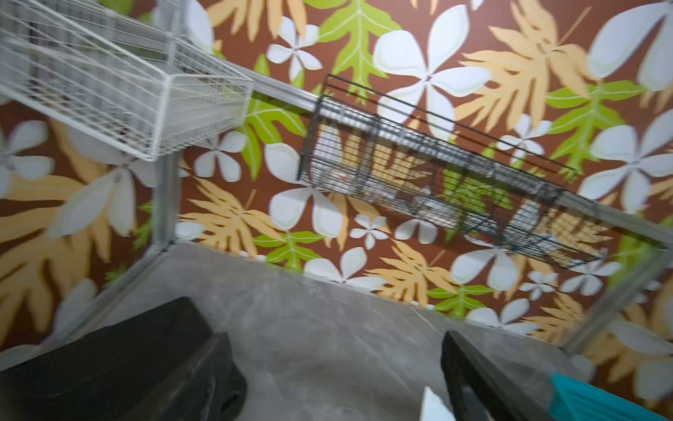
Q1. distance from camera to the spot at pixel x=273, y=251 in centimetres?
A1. It's about 64.3 cm away.

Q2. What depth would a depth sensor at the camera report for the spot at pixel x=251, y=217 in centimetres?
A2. That's 60.4 cm.

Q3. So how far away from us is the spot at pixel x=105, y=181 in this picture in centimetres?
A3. Maybe 40.0 cm.

